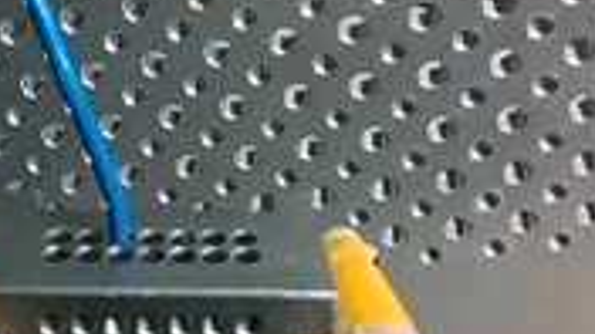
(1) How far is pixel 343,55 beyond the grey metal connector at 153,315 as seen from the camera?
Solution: 19.1 centimeters
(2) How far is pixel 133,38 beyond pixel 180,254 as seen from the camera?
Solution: 18.2 centimeters
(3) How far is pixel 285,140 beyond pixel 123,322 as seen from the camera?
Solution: 21.0 centimeters
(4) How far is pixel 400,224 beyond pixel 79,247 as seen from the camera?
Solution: 22.6 centimeters
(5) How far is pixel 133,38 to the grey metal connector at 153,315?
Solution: 19.8 centimeters
